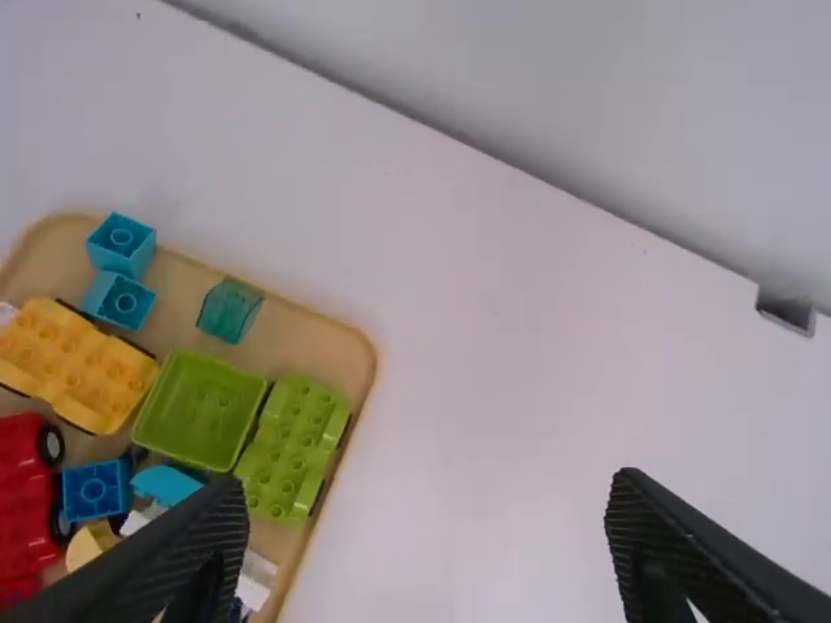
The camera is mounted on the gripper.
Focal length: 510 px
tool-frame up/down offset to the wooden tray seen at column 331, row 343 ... down by 12cm
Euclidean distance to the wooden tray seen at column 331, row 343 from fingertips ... 31cm
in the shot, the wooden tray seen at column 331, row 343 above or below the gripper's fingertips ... above
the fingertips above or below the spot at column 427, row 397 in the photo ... below
